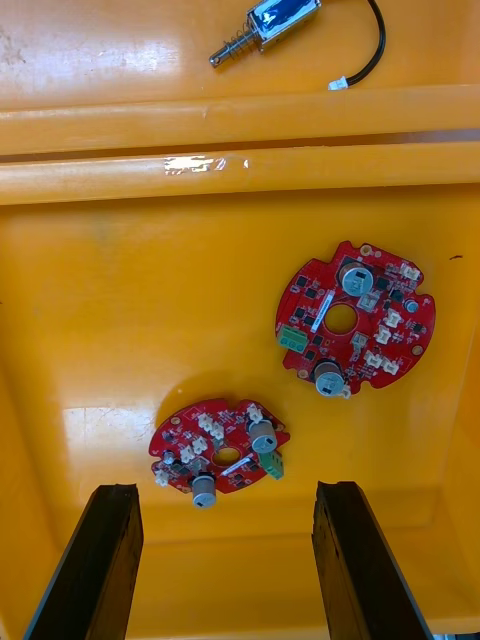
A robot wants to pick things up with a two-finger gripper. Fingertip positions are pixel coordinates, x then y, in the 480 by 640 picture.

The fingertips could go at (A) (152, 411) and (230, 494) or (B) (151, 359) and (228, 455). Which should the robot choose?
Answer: A

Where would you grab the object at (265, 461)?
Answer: [[143, 423], [242, 490]]

